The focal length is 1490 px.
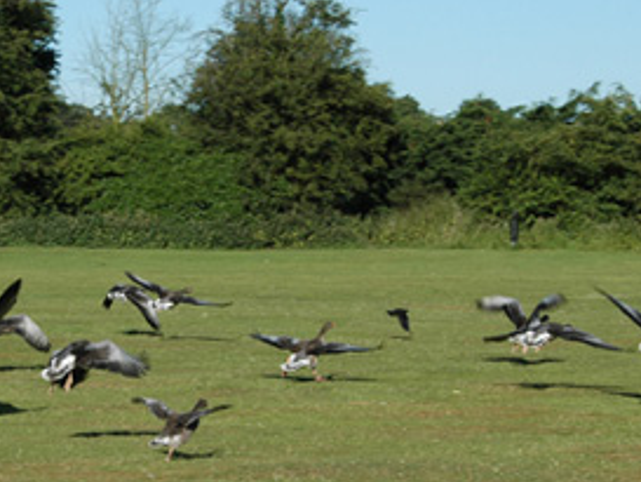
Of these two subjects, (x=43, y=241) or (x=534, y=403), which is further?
(x=43, y=241)

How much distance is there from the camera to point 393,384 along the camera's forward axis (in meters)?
23.2

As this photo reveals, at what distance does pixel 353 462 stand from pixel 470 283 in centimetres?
3220

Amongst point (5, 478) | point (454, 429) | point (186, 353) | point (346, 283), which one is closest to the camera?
point (5, 478)

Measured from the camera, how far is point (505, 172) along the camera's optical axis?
3216 inches

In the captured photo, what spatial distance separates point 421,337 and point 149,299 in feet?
20.0

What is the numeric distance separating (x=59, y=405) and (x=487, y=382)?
712 cm

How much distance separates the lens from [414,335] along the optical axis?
3126 centimetres

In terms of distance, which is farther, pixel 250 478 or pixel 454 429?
pixel 454 429

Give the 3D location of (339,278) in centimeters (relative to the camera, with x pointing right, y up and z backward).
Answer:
(63, -127, -5052)

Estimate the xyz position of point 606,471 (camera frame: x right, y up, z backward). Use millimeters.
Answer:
(2966, -2397, -15714)

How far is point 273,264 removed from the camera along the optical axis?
197 ft

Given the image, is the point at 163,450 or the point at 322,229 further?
the point at 322,229

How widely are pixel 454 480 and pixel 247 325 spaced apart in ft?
58.8

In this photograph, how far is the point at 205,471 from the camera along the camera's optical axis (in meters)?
15.2

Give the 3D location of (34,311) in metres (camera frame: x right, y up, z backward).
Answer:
(-7.04, -1.72, -36.16)

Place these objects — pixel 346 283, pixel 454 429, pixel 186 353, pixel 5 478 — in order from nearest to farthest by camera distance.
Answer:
pixel 5 478
pixel 454 429
pixel 186 353
pixel 346 283

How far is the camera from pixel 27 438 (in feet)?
56.6

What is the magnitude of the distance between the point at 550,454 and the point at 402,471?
6.88 ft

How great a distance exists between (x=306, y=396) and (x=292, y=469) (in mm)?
6021

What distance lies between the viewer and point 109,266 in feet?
182

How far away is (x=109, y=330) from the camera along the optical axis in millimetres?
30583

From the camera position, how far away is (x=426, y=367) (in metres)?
25.4
